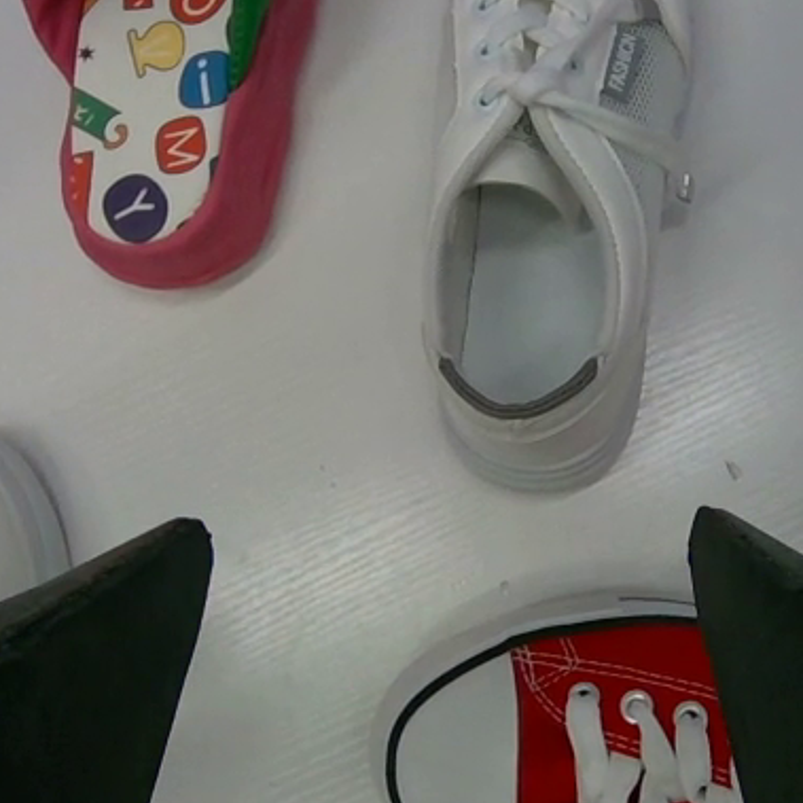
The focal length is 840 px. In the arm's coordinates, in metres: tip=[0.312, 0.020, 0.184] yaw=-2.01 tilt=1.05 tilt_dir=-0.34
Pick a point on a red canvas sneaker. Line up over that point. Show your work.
Red canvas sneaker: at (554, 748)
Spot straight below the gripper: (544, 551)
Error right in the picture ≈ 0.005 m
Error up in the picture ≈ -0.061 m
Picture right, in the arm's axes = (cos(yaw), sin(yaw)) = (cos(-2.01), sin(-2.01)) = (-0.425, -0.905)
Picture up, in the arm's axes = (-sin(yaw), cos(yaw)) = (0.905, -0.425)
Move = error right × picture right + error up × picture up = 0.005 × (-0.425, -0.905) + (-0.061) × (0.905, -0.425) = (-0.057, 0.021) m
New position = tip + move = (0.312, 0.020) + (-0.057, 0.021) = (0.255, 0.041) m
Distance to move = √((-0.057)² + 0.021²) = 0.061 m
Lined up before moving (within 0.02 m)? 0.061 ≥ 0.02, so no
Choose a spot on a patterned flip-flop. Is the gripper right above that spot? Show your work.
Patterned flip-flop: at (172, 18)
Spot straight below the gripper: (544, 551)
Error right in the picture ≈ -0.128 m
Error up in the picture ≈ 0.198 m
Picture right, in the arm's axes = (cos(yaw), sin(yaw)) = (cos(-2.01), sin(-2.01)) = (-0.425, -0.905)
Picture up, in the arm's axes = (-sin(yaw), cos(yaw)) = (0.905, -0.425)
Move = error right × picture right + error up × picture up = -0.128 × (-0.425, -0.905) + 0.198 × (0.905, -0.425) = (0.234, 0.032) m
New position = tip + move = (0.312, 0.020) + (0.234, 0.032) = (0.546, 0.052) m
Distance to move = √(0.234² + 0.032²) = 0.236 m
Lined up (within 0.02 m)? 0.236 ≥ 0.02, so no
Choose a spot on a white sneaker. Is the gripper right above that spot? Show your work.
White sneaker: at (560, 170)
Spot straight below the gripper: (544, 551)
Error right in the picture ≈ 0.016 m
Error up in the picture ≈ 0.112 m
Picture right, in the arm's axes = (cos(yaw), sin(yaw)) = (cos(-2.01), sin(-2.01)) = (-0.425, -0.905)
Picture up, in the arm's axes = (-sin(yaw), cos(yaw)) = (0.905, -0.425)
Move = error right × picture right + error up × picture up = 0.016 × (-0.425, -0.905) + 0.112 × (0.905, -0.425) = (0.095, -0.062) m
New position = tip + move = (0.312, 0.020) + (0.095, -0.062) = (0.407, -0.042) m
Distance to move = √(0.095² + (-0.062)²) = 0.113 m
Lined up (within 0.02 m)? 0.113 ≥ 0.02, so no
